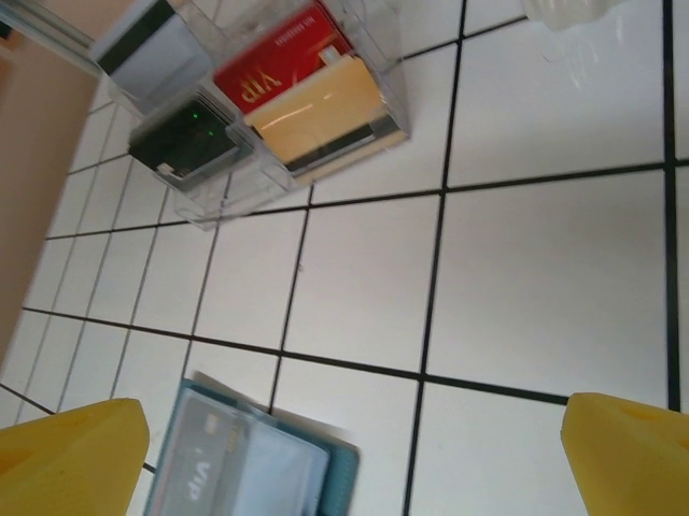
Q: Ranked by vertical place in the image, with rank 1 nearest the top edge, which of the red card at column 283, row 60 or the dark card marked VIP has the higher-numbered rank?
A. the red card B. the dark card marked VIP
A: B
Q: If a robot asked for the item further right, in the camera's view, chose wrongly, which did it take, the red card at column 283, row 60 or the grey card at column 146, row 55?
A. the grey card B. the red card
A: A
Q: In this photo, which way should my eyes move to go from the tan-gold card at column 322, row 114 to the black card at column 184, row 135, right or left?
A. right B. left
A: B
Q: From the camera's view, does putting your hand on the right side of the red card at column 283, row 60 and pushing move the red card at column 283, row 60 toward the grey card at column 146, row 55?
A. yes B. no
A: A
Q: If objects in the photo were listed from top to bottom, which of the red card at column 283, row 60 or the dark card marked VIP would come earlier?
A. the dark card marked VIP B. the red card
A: B
